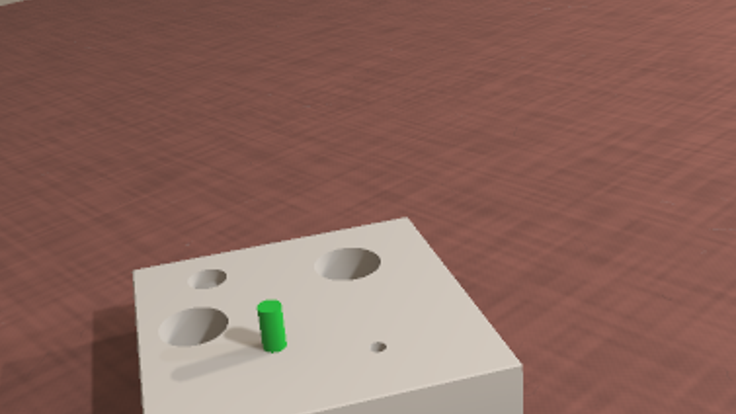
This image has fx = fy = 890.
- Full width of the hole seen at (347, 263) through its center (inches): 0.9
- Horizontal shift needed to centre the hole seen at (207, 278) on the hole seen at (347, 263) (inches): 1.8
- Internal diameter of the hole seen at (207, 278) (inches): 0.5
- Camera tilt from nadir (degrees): 65
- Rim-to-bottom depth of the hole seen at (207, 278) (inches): 0.2
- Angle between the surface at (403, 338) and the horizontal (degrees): 0
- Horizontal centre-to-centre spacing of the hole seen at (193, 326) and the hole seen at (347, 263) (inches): 2.2
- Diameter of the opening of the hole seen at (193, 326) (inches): 0.8
